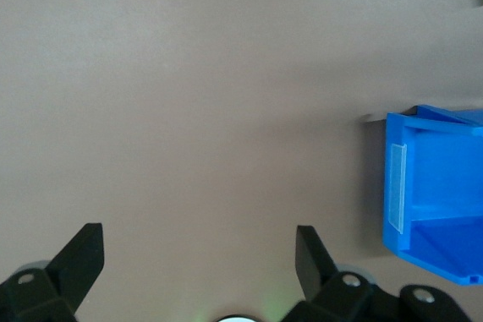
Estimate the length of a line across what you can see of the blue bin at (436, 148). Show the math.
True size ≈ 26.0 cm
Edge pixels: (436, 107), (436, 273)
Size in the image = 273 - 107 = 166 px
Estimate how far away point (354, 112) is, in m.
0.57
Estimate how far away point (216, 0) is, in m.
0.54
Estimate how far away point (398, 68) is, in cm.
55.1
